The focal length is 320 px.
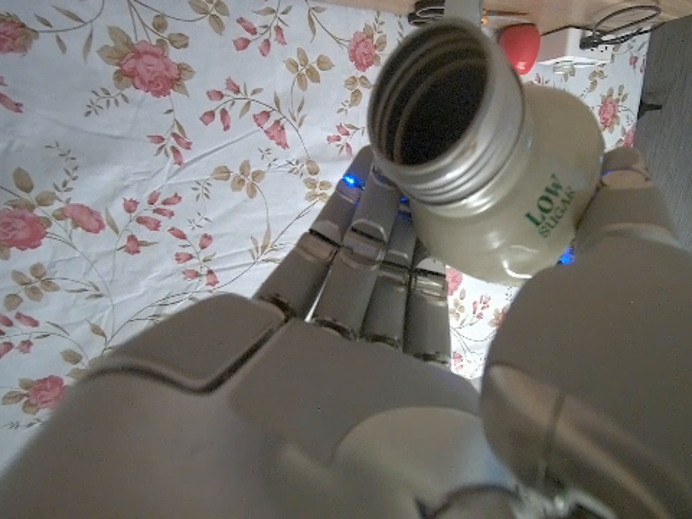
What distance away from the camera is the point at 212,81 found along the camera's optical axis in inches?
17.80

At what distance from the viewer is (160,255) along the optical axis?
49.1cm

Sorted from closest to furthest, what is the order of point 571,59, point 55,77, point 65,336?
point 55,77
point 65,336
point 571,59

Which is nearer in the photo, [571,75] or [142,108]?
[142,108]

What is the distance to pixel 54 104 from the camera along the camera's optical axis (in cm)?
41.5

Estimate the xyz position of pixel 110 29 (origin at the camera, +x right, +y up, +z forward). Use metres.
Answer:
(-0.266, 0.243, 0.410)

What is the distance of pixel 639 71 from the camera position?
28.00 inches

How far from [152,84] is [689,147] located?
213.3 centimetres

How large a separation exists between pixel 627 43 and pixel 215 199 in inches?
37.12

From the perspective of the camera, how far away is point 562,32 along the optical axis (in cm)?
55.4

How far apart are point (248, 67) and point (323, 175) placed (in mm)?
164

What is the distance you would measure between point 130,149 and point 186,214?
9.3cm

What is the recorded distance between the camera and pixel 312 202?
0.53m

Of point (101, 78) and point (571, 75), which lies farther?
point (571, 75)

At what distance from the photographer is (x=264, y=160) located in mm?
497

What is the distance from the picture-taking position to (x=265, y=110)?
48.0 cm

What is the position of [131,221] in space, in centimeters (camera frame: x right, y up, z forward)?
(-28.2, 4.7, 46.9)
